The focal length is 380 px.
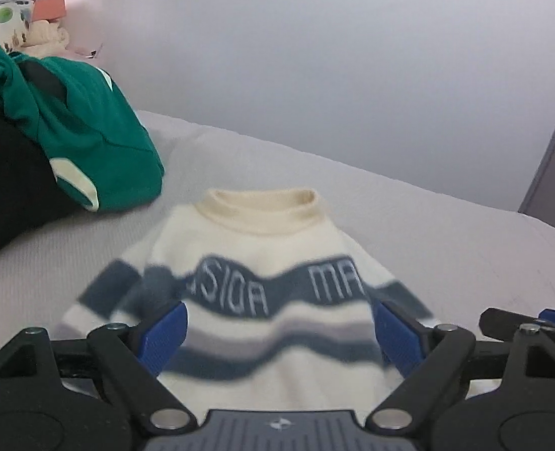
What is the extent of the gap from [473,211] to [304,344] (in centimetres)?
66.0

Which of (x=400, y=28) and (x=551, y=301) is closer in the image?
(x=551, y=301)

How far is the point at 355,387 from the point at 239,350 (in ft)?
0.417

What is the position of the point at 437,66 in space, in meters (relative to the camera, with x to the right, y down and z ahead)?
(0.735, -0.737, 1.527)

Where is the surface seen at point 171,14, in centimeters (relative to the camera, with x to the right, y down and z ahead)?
(-53.6, -105.4, 162.8)

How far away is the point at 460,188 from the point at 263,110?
1.064 metres

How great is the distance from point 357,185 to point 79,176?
1.840ft

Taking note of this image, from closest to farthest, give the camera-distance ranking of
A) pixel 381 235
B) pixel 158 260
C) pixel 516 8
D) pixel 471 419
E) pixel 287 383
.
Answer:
1. pixel 471 419
2. pixel 287 383
3. pixel 158 260
4. pixel 381 235
5. pixel 516 8

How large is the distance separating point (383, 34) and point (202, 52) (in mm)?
868

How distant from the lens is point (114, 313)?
15.58 inches

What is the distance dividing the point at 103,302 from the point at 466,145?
69.12 inches

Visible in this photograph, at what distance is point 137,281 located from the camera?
44.0 cm

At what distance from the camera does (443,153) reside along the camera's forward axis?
5.591 feet

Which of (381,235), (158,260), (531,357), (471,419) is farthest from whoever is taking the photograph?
(381,235)

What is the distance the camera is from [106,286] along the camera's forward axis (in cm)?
42.3

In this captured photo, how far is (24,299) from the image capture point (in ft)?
1.268

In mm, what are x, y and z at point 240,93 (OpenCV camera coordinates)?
(-180, -640, 1760)

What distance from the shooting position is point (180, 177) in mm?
722

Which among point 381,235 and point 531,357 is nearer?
point 531,357

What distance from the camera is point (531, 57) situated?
4.529 ft

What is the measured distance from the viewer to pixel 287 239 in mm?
574

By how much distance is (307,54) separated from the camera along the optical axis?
1.623 m

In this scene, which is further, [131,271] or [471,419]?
[131,271]
